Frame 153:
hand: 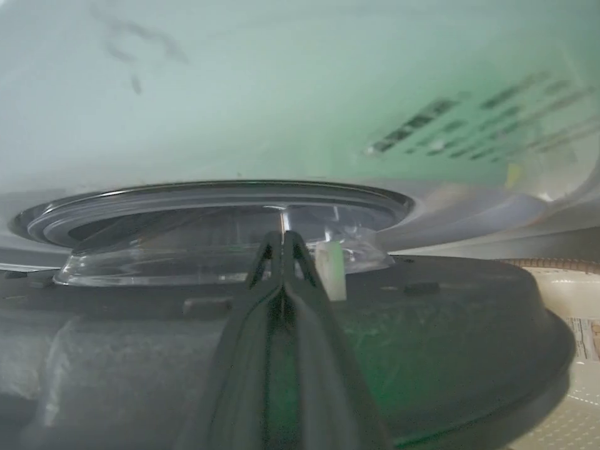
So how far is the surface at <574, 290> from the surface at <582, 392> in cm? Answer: 13.9
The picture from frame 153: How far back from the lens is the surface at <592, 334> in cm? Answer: 42.6
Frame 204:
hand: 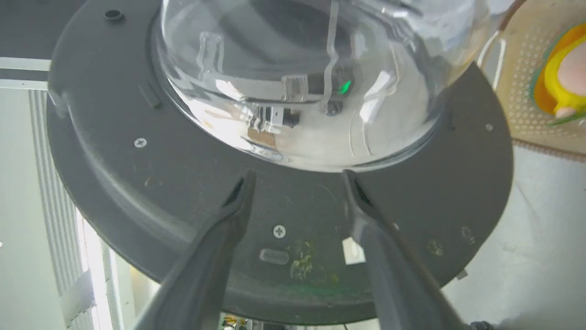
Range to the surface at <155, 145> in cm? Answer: 15.2
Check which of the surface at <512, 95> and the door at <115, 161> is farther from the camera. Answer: surface at <512, 95>
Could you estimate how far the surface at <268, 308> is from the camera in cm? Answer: 12.4
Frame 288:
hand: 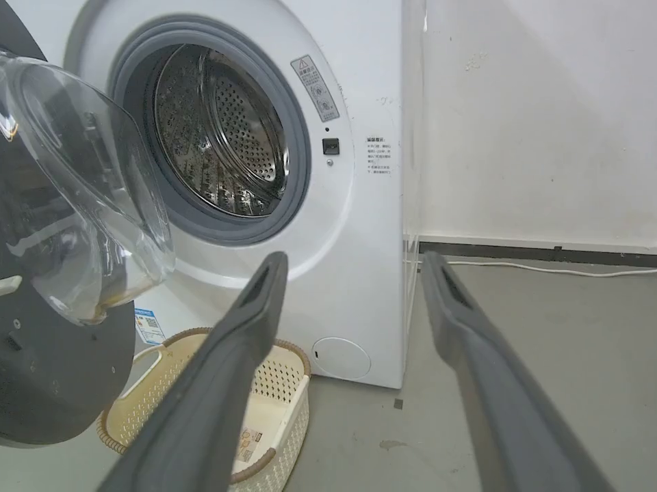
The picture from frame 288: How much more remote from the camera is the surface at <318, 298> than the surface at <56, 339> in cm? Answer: 28.5
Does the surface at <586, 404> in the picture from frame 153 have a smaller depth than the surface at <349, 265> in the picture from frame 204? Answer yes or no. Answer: No.
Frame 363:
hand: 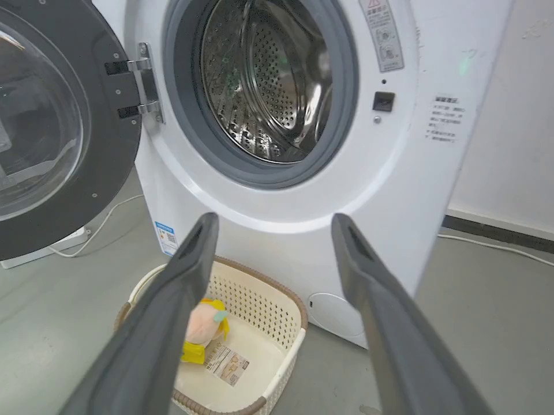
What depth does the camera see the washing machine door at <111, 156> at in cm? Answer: 50.0
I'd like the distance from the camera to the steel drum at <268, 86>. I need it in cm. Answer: 72.8
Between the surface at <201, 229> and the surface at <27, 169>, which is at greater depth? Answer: surface at <27, 169>
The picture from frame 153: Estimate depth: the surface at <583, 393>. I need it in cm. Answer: 43.3
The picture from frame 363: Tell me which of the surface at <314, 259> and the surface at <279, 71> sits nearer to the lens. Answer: surface at <314, 259>
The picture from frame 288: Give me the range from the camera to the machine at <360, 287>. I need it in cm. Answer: 52.8
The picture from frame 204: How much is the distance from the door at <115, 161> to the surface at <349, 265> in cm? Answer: 16.2
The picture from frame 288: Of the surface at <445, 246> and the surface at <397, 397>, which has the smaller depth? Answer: surface at <397, 397>
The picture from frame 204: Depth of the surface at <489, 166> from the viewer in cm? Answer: 19.0
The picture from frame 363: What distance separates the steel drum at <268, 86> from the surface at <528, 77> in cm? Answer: 60.6
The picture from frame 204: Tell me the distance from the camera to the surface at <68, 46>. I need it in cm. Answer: 17.6
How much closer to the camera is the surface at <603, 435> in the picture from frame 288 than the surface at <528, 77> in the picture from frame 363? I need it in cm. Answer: 11.4
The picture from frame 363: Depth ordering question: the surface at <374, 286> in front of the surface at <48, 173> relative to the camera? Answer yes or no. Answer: Yes.
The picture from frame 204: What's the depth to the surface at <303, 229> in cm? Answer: 14.2
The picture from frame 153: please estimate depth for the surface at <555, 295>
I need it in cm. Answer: 46.4
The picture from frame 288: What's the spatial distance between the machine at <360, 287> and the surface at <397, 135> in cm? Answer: 23.9
